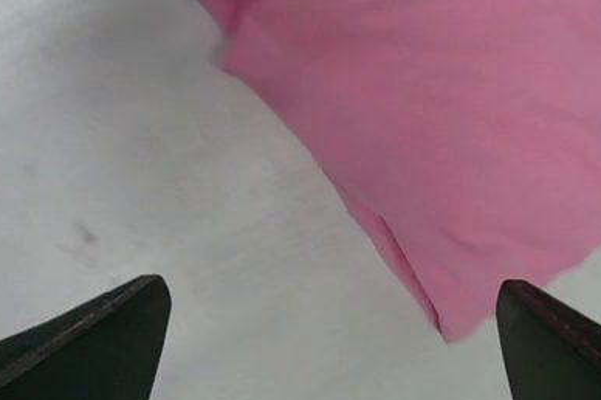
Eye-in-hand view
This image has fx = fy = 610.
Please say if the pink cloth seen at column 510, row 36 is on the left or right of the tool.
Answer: right
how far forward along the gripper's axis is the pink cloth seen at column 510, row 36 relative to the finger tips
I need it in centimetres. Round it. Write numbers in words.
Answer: fourteen centimetres
